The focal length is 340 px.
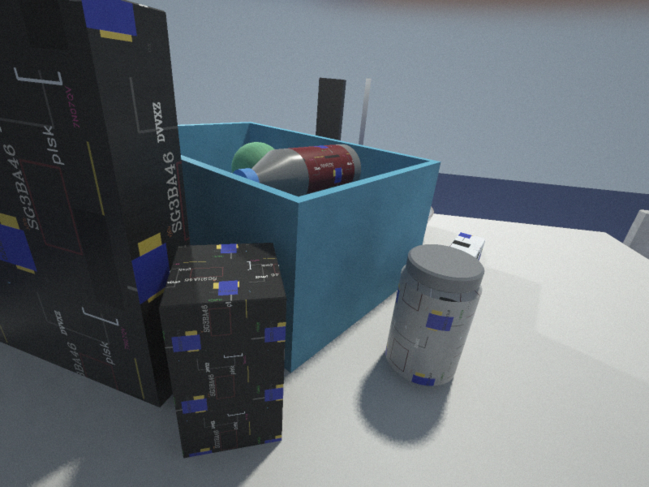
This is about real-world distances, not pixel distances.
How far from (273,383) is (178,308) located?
8.7 centimetres

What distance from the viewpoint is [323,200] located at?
0.889 ft

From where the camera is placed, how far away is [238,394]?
0.229m

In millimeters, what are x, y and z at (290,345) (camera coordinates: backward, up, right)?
(-309, -93, -31)

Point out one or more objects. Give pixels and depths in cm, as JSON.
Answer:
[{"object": "bottle", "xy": [306, 169], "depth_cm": 37.1}, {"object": "box", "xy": [225, 345], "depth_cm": 20.9}, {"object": "jar", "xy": [433, 313], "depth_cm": 28.1}]

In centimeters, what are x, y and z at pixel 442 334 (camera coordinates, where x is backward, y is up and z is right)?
(-28.7, -7.6, 10.0)

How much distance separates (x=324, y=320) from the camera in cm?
33.9

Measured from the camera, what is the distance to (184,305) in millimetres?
190

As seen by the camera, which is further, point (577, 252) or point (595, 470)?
point (577, 252)

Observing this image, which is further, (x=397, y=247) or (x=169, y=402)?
(x=397, y=247)

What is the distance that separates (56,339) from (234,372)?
0.185 metres

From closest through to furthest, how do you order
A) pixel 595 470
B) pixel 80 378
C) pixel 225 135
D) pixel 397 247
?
pixel 595 470 < pixel 80 378 < pixel 397 247 < pixel 225 135

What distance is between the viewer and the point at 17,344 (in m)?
0.319

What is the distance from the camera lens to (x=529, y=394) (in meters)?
0.321

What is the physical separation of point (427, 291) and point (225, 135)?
1.560 ft

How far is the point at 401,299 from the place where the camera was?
1.000 ft

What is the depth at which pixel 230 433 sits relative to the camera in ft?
0.802

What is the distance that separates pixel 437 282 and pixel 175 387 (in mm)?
202
